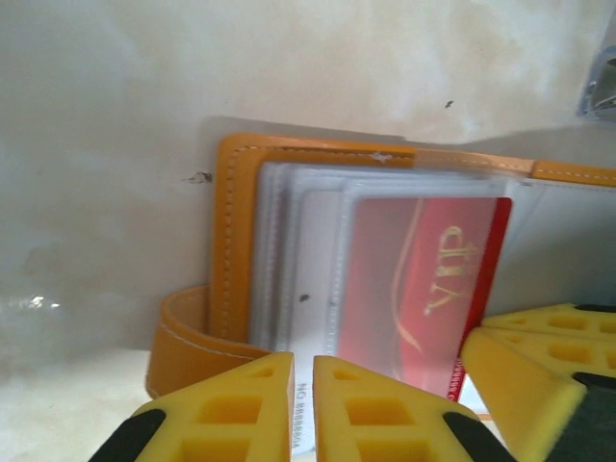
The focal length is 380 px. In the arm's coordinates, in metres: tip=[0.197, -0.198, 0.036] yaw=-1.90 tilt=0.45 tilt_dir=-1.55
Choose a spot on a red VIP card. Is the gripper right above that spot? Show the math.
Red VIP card: at (413, 278)
Where the gripper would land: (289, 349)
Offset right in the image ~ 0.038 m
Offset up in the image ~ 0.014 m
Image right, in the arm's axes = (cos(yaw), sin(yaw)) = (cos(-1.90), sin(-1.90)) = (-0.323, -0.946)
Image up, in the arm's axes = (-sin(yaw), cos(yaw)) = (0.946, -0.323)
Move = offset right * image right + offset up * image up = 0.038 * (-0.323, -0.946) + 0.014 * (0.946, -0.323) = (0.001, -0.040) m
Target = tip + move = (0.197, -0.198) + (0.001, -0.040) = (0.198, -0.238) m
Length of the move = sqrt(0.001**2 + (-0.040)**2) = 0.040 m
Lined up (within 0.02 m)? 0.040 >= 0.02, so no
